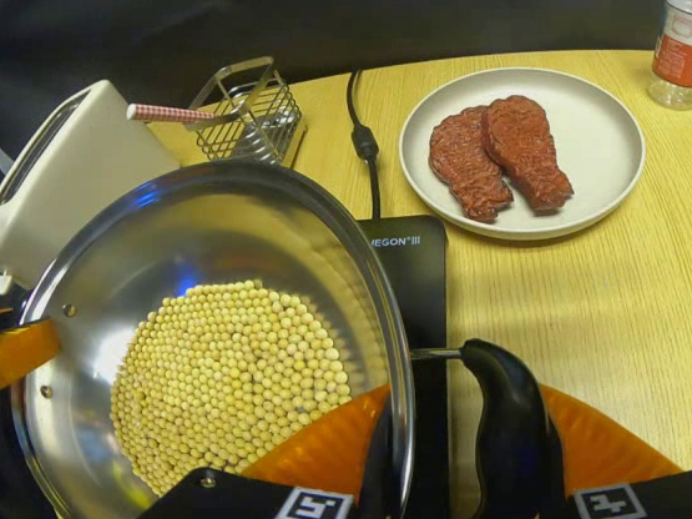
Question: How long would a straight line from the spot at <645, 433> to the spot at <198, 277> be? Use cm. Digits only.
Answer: 31.2

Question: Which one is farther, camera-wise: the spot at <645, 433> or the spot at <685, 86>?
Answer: spot at <685, 86>

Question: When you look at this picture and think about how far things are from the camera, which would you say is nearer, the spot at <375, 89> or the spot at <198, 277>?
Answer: spot at <198, 277>

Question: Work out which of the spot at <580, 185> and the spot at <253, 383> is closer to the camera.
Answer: spot at <253, 383>

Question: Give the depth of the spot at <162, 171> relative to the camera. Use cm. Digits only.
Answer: 40.0

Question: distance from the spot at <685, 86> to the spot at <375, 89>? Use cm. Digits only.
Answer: 35.3

